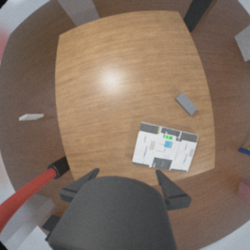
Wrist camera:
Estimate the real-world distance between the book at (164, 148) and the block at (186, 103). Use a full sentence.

Measured point to point, the book at (164, 148) and the block at (186, 103) are 193 millimetres apart.

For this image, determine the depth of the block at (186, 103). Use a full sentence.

Along the camera's viewing axis, the block at (186, 103) is 383 millimetres out.

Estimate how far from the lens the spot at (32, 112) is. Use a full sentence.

From the lens, the spot at (32, 112) is about 1559 millimetres away.

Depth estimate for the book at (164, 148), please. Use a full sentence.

The estimated depth of the book at (164, 148) from the camera is 406 millimetres.

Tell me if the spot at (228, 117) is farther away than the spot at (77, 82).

yes

